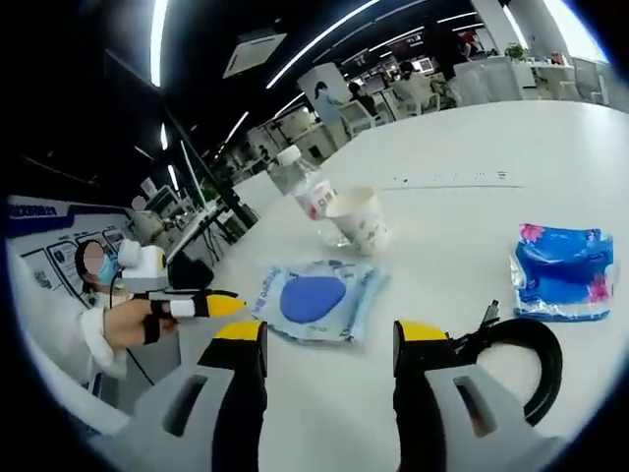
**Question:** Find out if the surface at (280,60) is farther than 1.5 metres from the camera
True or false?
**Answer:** True

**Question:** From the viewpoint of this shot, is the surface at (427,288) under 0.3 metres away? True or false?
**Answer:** True

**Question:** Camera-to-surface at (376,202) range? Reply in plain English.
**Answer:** In camera coordinates, the surface at (376,202) has a depth of 0.26 metres.

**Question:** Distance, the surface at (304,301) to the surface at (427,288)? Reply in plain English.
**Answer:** The Euclidean distance from the surface at (304,301) to the surface at (427,288) measures 0.16 metres.

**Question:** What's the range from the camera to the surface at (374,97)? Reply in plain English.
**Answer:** The camera is separated from the surface at (374,97) by 2.87 metres.

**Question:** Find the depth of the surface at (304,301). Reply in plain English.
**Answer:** The surface at (304,301) sits 0.27 metres from the camera.

